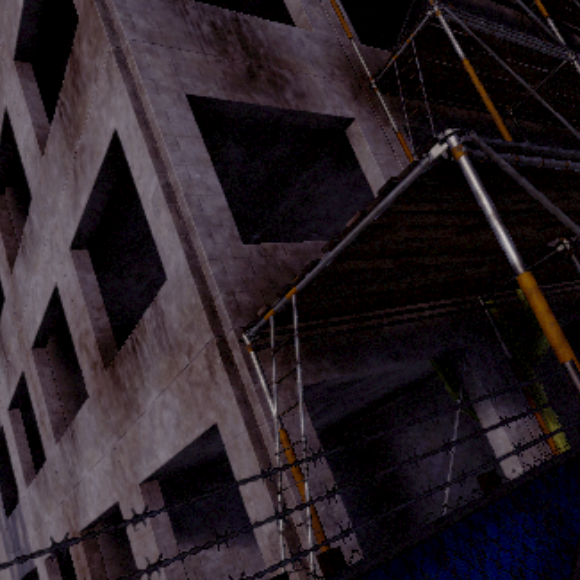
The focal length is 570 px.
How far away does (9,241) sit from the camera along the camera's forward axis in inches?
538

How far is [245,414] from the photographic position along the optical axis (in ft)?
19.0

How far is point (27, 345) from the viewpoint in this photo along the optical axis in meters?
12.8

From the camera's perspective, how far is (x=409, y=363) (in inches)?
289

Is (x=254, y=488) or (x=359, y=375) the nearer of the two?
(x=254, y=488)

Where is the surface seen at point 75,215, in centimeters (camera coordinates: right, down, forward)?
(-328, -111, 924)

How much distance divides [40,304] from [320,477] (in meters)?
8.00

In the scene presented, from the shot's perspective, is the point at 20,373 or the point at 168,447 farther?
the point at 20,373

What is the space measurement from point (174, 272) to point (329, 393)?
4.54 m

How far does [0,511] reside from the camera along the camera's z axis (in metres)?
18.4

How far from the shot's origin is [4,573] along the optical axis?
19.4m

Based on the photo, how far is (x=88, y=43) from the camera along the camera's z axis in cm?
805

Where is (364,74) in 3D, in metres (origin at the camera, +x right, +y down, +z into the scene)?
(1.33, -3.65, 10.03)

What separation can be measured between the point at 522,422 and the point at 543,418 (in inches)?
20.1

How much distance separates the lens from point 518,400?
25.7 feet

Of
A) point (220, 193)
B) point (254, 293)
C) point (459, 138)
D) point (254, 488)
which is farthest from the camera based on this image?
point (220, 193)

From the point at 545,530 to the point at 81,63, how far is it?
8.29 metres

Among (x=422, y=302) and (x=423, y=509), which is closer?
(x=422, y=302)

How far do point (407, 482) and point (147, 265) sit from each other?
8.81m

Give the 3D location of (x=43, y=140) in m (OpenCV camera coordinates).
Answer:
(-4.25, -2.56, 10.56)

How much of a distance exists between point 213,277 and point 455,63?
6.32 m

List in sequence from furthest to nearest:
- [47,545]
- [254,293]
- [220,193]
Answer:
[47,545] > [220,193] > [254,293]

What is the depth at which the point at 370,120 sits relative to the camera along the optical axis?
30.9ft
